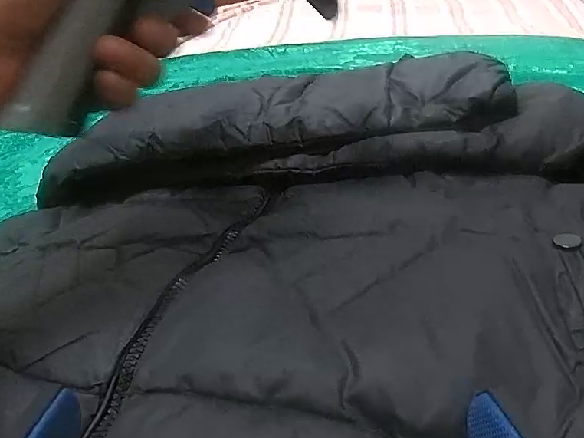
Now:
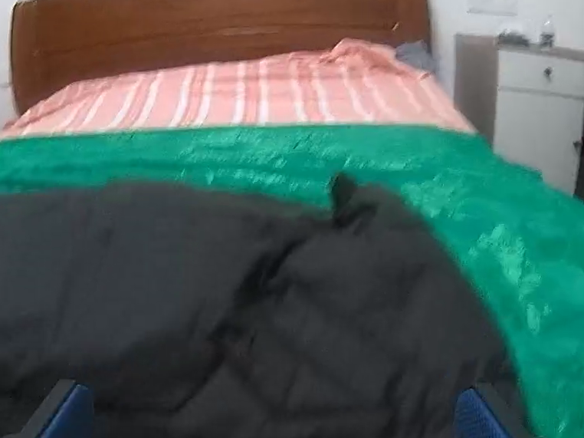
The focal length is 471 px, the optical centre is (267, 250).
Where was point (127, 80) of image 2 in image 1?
[269, 1]
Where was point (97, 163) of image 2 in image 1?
[259, 73]
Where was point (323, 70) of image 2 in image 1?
out of view
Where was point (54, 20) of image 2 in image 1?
out of view
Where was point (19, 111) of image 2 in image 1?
hidden
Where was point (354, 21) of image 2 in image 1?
out of view
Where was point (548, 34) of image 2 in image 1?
out of view
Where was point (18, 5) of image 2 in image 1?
out of view
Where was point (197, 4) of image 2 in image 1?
out of view
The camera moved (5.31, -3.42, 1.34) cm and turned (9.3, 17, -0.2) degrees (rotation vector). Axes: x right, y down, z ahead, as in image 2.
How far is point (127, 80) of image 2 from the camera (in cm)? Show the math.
Match in image 1: (269, 1)
Lens distortion: too large to triangulate
Estimated depth ~ 175.2 cm
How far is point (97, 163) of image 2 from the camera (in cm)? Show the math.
Match in image 1: (259, 73)
Lens distortion: too large to triangulate
Estimated depth ~ 87.3 cm
